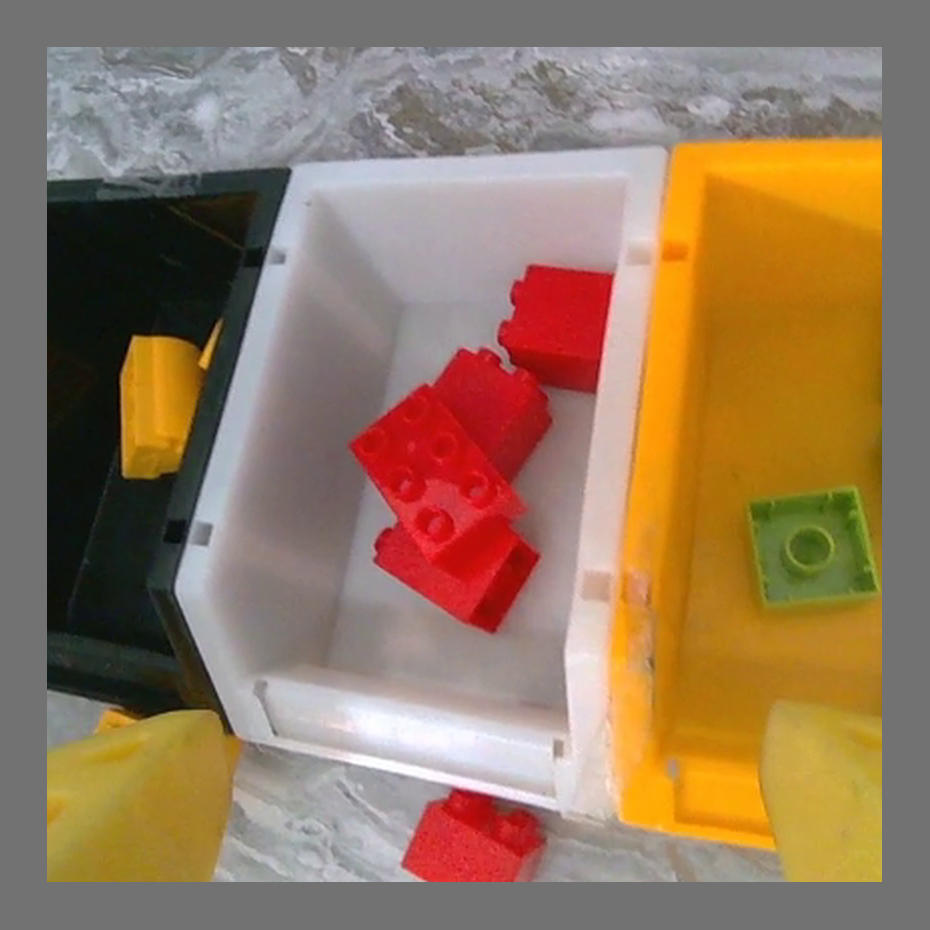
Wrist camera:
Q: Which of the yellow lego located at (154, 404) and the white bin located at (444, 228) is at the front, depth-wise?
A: white bin
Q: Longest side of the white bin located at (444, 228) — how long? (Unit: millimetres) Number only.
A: 184
